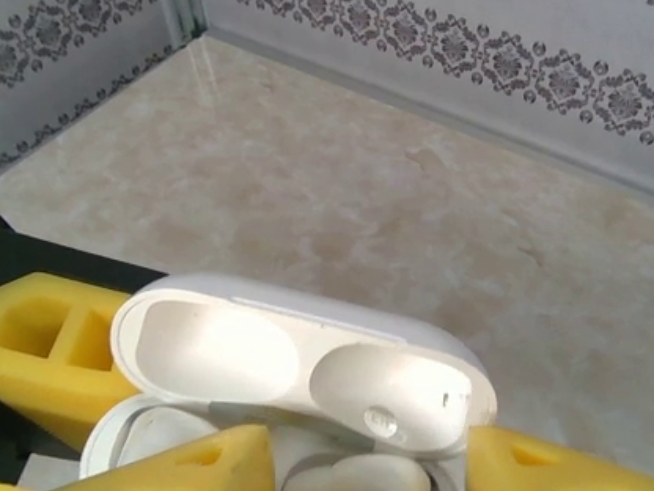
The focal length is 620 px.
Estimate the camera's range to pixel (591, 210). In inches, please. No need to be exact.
approx. 22 inches
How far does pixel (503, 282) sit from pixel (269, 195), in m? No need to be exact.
approx. 0.24 metres
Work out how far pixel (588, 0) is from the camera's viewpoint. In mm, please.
approx. 513 millimetres
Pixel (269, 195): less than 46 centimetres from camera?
no
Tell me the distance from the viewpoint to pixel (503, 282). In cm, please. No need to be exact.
approx. 52 centimetres
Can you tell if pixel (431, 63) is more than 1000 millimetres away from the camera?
no
